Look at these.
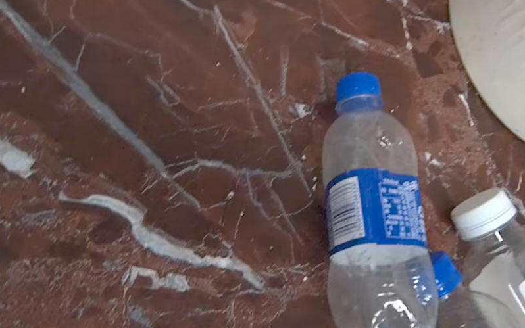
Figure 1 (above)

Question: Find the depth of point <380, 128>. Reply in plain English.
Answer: 272 mm or so.

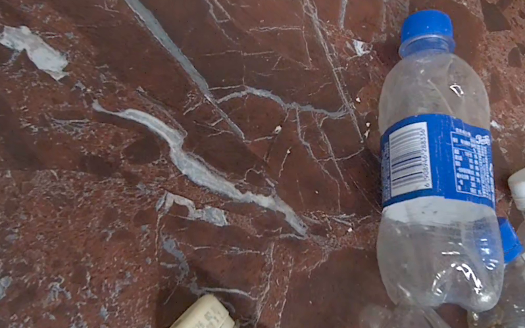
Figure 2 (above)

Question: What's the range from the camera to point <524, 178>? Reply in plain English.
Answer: Looks like 281 mm.

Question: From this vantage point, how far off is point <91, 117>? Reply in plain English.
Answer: Approximately 216 mm.

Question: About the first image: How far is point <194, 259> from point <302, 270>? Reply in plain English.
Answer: Close to 69 mm.

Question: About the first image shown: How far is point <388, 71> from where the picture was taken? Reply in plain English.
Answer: About 348 mm.

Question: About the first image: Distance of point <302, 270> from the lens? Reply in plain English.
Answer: Maybe 285 mm.

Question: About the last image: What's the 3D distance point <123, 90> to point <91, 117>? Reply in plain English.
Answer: They're about 20 mm apart.

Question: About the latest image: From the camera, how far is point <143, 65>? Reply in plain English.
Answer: The camera is 228 mm from point <143, 65>.

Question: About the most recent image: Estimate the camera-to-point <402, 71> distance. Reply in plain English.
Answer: It's roughly 244 mm from the lens.

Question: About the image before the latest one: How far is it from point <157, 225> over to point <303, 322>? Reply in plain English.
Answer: That's roughly 104 mm.

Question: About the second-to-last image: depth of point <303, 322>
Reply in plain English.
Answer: About 277 mm from the camera.

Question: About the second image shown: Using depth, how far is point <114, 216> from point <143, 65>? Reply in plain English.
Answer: roughly 72 mm

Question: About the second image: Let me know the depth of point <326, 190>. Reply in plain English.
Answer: The depth is 255 mm.

